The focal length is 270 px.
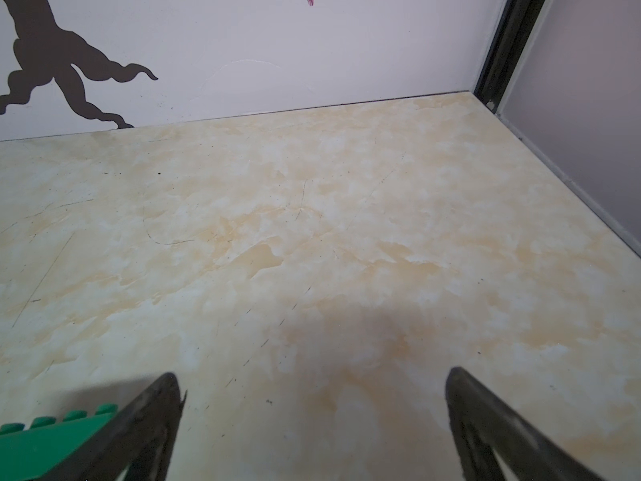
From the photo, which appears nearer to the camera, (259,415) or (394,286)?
(259,415)

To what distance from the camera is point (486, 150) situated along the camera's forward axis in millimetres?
304

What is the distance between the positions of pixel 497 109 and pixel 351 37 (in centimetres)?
23.8

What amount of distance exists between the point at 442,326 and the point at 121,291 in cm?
24.2

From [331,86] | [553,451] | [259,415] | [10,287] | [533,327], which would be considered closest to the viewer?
[553,451]

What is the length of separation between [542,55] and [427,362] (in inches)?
14.65

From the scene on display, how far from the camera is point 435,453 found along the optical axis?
5.70 inches

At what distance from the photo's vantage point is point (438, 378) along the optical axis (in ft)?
0.544

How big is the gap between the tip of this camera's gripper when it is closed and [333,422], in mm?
75

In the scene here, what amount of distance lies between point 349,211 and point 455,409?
179mm

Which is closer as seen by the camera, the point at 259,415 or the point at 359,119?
the point at 259,415

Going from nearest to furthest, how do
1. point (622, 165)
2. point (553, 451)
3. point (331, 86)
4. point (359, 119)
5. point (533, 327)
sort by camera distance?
1. point (553, 451)
2. point (533, 327)
3. point (622, 165)
4. point (359, 119)
5. point (331, 86)

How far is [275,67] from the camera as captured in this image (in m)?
0.360

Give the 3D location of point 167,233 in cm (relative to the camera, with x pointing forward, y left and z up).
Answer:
(24.6, 14.3, 0.6)

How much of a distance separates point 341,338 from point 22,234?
12.60 inches

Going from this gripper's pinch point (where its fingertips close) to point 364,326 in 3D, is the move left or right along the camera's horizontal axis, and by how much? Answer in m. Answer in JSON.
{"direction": "right", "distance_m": 0.032}

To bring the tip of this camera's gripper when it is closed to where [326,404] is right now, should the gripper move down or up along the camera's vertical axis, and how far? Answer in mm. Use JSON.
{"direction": "down", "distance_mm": 41}

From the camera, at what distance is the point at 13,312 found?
0.202 meters

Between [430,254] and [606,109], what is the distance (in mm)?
227

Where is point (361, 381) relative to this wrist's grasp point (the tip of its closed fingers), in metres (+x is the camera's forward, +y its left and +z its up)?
(0.070, -0.027, -0.031)

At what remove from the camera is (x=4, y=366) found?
0.584ft

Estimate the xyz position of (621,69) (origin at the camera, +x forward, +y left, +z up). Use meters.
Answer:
(0.248, -0.272, 0.144)

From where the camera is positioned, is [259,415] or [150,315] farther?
[150,315]

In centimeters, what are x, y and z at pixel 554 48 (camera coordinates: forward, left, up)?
(30.6, -26.4, 20.2)

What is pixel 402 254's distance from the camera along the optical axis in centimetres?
22.2

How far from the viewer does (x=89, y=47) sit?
31.5 cm

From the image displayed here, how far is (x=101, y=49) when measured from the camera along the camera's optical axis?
0.319m
